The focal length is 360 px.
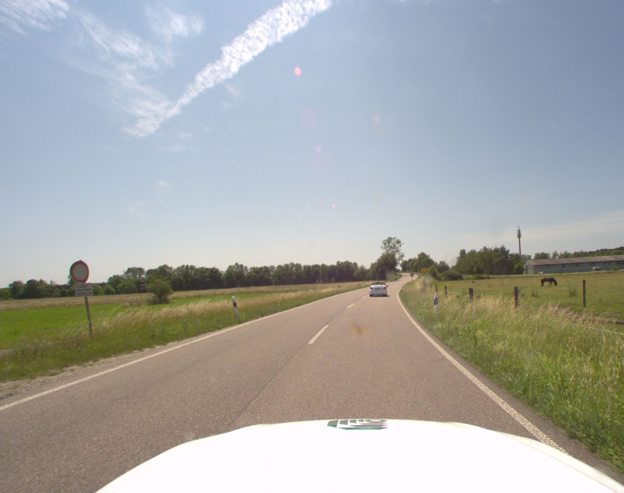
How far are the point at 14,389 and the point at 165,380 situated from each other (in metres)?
2.35

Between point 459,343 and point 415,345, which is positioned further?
point 415,345

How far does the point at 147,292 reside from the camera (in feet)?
182

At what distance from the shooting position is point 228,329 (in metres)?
12.5

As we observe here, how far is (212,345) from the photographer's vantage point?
9.27m

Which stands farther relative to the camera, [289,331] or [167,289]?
[167,289]

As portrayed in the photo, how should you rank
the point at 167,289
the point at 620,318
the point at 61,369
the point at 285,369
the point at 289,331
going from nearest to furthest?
the point at 285,369, the point at 61,369, the point at 289,331, the point at 620,318, the point at 167,289

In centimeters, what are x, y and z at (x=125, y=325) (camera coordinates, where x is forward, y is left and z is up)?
(1160, 562, -243)

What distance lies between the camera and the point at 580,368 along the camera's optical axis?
452 cm

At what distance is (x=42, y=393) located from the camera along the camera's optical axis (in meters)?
5.49

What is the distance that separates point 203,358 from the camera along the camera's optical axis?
7.77 m

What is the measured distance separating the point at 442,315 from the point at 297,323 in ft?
18.4

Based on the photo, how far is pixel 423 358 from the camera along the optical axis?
6.84 metres

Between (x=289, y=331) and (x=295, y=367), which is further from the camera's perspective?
(x=289, y=331)

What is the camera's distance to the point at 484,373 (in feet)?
18.6

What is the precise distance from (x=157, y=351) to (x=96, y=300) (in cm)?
7928

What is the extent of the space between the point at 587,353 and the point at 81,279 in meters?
11.9

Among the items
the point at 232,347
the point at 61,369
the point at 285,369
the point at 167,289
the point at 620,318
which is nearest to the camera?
the point at 285,369

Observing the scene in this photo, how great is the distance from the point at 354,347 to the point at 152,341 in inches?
219

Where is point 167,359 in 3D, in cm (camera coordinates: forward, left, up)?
(766, 293, -231)

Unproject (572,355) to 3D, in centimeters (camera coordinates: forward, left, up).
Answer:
(554, -443, -182)

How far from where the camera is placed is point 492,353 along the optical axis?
5.88 meters

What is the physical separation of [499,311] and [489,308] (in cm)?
31
